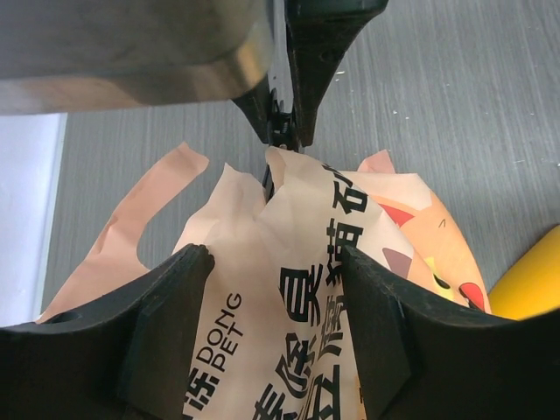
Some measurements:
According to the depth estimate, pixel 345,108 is 340 mm from the camera.
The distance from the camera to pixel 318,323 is 135 mm.
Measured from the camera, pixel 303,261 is 128 mm away.
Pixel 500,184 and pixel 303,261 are 230 mm apart.
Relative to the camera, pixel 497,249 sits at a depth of 267 mm.
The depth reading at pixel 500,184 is 277 mm.
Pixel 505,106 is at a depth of 289 mm.
